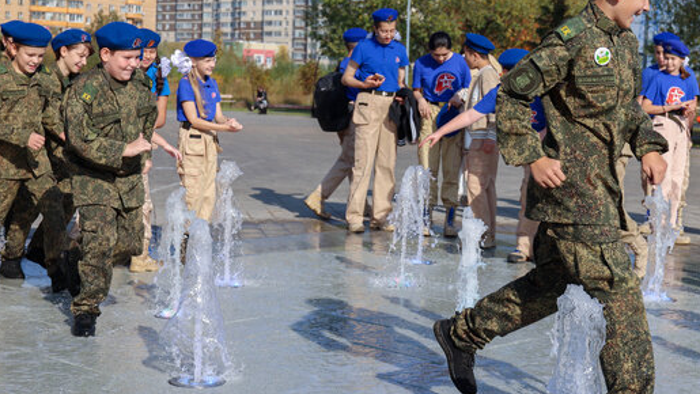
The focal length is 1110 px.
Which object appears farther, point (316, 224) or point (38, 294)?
point (316, 224)

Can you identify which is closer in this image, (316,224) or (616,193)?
(616,193)

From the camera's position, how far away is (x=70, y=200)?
26.9ft

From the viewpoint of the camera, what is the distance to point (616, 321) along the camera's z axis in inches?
174

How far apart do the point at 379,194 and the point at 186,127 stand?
101 inches

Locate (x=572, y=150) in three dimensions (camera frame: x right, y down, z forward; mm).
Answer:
(925, -194, 4593)

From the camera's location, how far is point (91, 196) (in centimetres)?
660

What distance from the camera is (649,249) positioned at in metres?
9.81

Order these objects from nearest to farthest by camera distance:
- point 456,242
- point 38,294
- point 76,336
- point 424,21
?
point 76,336, point 38,294, point 456,242, point 424,21

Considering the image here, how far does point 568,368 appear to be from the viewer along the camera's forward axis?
453 cm

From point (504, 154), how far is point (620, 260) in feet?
2.07

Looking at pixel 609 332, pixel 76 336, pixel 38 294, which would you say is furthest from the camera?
pixel 38 294

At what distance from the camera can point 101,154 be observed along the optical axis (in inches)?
254

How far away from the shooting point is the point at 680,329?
7.16 meters

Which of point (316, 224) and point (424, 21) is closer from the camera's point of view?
point (316, 224)

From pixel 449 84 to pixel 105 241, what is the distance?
580cm

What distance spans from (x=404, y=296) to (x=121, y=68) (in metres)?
2.69

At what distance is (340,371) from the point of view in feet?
19.3

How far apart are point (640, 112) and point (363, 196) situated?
265 inches

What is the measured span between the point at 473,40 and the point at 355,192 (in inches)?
80.1

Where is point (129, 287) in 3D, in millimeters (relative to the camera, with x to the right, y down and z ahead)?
(-1633, 670, 8350)

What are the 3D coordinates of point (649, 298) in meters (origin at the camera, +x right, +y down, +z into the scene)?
(2.21, 0.75, 8.19)

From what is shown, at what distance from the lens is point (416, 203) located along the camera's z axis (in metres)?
10.2
